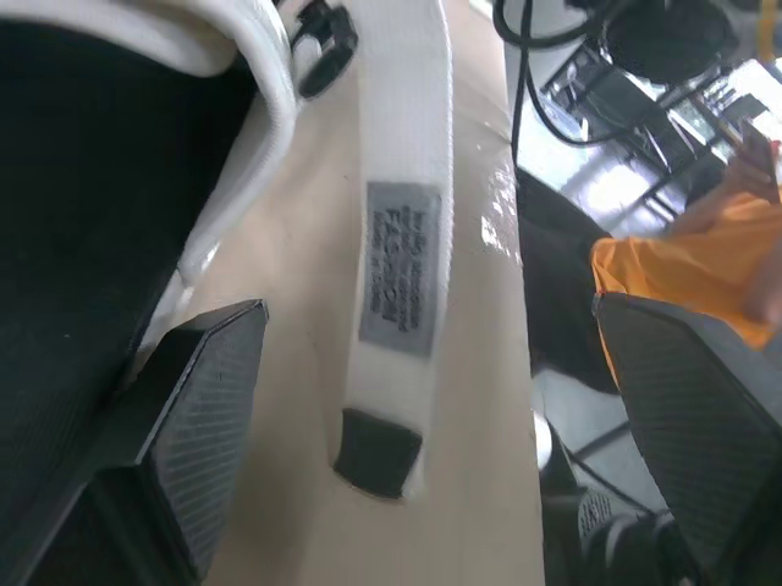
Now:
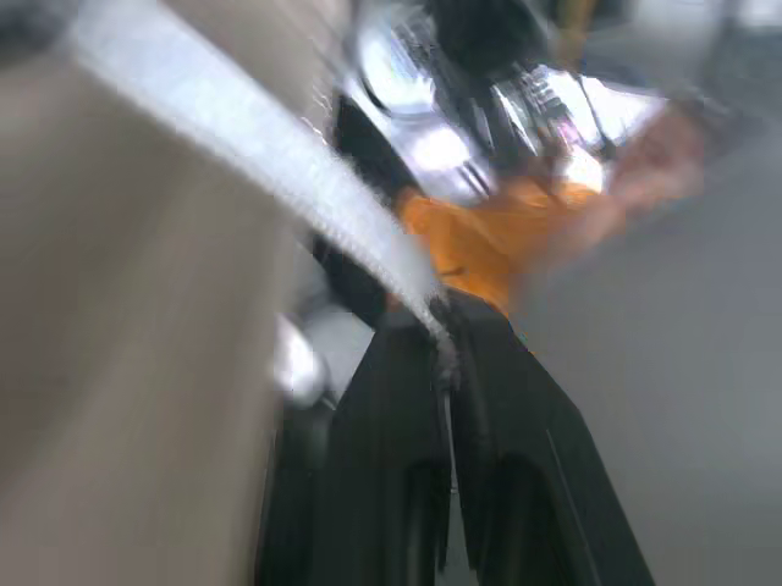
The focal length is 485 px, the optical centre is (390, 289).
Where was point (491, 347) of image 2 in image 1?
on the gripper
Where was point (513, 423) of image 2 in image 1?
on the gripper
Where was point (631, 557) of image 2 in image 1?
on the gripper
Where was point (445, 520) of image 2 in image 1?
on the gripper
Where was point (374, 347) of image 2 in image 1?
on the gripper
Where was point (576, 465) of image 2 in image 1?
on the gripper
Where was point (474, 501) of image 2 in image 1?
on the gripper
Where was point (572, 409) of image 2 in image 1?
on the gripper
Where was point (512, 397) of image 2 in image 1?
on the gripper
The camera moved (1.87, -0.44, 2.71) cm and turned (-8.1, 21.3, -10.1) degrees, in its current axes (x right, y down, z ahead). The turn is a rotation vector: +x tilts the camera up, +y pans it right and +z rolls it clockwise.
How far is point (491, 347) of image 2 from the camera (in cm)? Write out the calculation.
Match in image 1: it moves with the camera, so can't triangulate
Estimated depth: about 7.2 cm
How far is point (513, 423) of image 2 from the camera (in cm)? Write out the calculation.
Match in image 1: it moves with the camera, so can't triangulate
Estimated depth: about 6.3 cm
